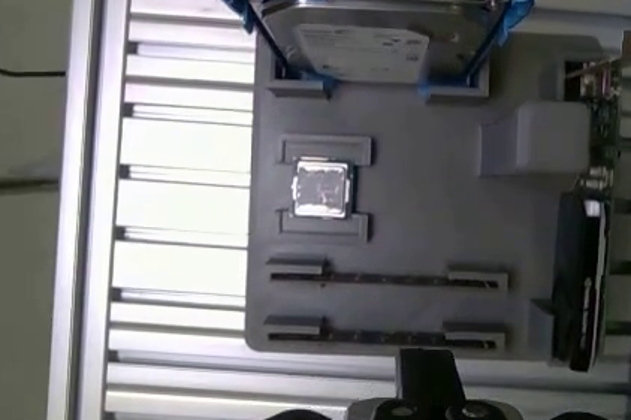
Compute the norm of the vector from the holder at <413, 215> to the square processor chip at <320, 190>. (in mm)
60
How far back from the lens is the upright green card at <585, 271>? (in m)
0.297
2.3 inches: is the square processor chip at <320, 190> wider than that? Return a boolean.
false
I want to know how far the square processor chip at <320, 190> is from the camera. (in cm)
35.5
